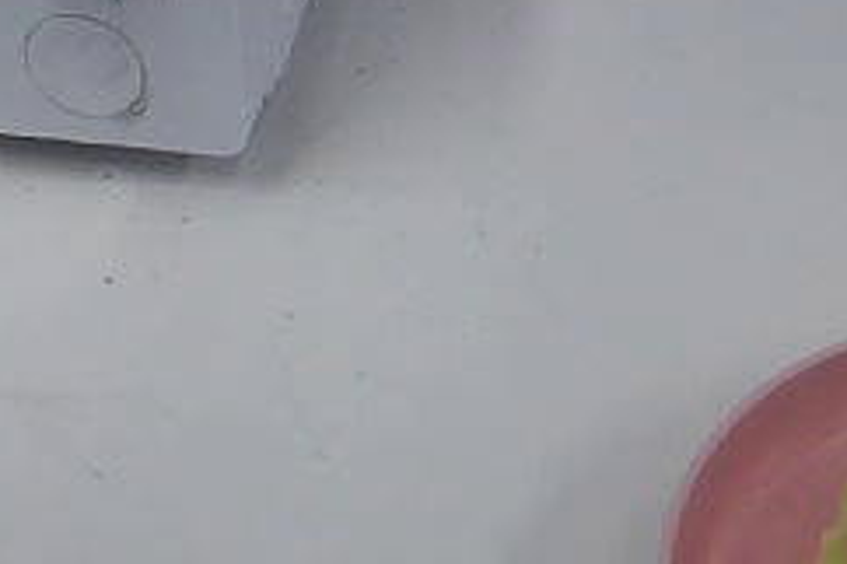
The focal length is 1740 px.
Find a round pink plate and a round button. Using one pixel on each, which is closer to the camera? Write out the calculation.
Round pink plate: at (761, 495), depth ≈ 44.0 cm
Round button: at (82, 64), depth ≈ 51.2 cm
Comparison: 44.0 < 51.2
Closer: round pink plate
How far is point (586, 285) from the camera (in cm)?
51.5
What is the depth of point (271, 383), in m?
0.49
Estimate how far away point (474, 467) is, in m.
0.47
